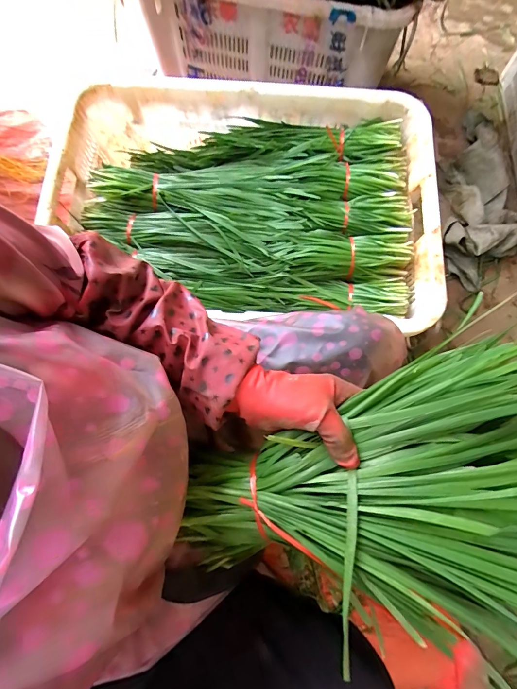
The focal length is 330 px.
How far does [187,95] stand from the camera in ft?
2.062

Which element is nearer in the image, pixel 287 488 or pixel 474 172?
pixel 287 488

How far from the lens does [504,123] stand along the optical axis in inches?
40.34

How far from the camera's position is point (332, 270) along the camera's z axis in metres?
0.601

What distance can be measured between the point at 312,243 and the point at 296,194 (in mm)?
109

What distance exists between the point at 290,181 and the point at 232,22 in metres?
0.457

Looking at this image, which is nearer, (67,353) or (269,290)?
(67,353)

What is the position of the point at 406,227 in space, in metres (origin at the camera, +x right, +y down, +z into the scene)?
(0.264, -0.209, 0.593)

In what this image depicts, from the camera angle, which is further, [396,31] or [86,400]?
[396,31]

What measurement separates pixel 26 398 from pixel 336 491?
0.809 feet

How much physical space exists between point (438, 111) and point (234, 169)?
0.788 metres

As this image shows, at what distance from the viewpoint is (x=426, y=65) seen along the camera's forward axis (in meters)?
1.067

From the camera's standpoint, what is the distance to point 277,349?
1.341 ft

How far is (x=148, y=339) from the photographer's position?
310mm

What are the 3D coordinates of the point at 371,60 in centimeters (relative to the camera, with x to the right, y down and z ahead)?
(26.8, -67.3, 78.8)

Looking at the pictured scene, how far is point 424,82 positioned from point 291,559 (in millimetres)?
1473

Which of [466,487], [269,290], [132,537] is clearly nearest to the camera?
[132,537]

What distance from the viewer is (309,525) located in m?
0.289

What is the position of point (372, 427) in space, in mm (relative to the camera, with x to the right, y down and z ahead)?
(102, 75, 299)

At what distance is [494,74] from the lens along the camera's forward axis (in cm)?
105.8

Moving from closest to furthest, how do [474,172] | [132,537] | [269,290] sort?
[132,537] → [269,290] → [474,172]

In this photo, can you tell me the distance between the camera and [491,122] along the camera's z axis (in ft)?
3.285

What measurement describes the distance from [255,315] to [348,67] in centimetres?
71.1
